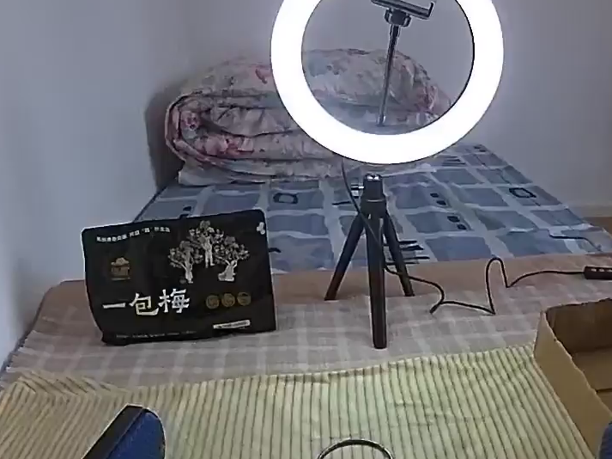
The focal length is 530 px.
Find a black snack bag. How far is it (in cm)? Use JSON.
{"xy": [162, 278], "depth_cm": 61.0}
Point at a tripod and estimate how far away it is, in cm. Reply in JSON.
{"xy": [372, 223], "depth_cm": 64.5}
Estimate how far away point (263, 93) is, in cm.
124.2
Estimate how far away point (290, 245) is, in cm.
93.3
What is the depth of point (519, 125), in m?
1.887
